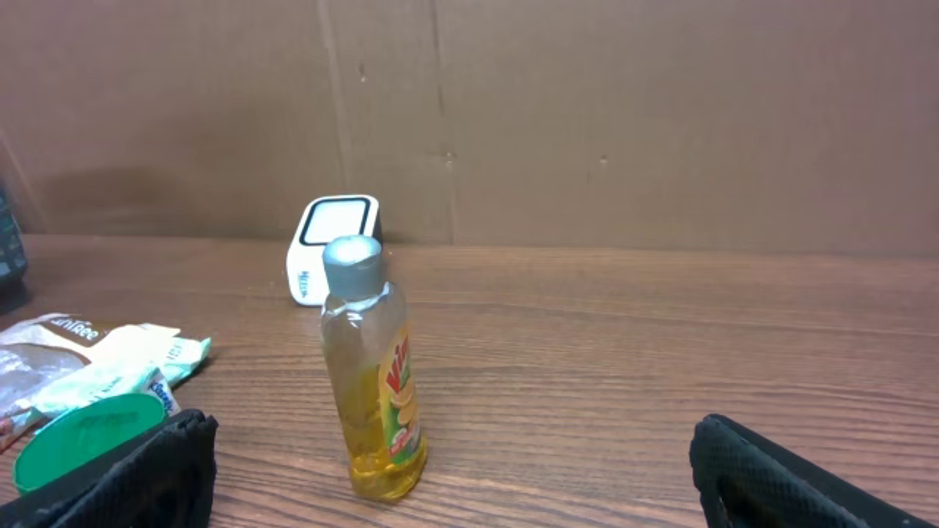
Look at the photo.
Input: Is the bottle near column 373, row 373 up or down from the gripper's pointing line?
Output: Down.
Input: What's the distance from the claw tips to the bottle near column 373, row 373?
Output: Roughly 6.7 in.
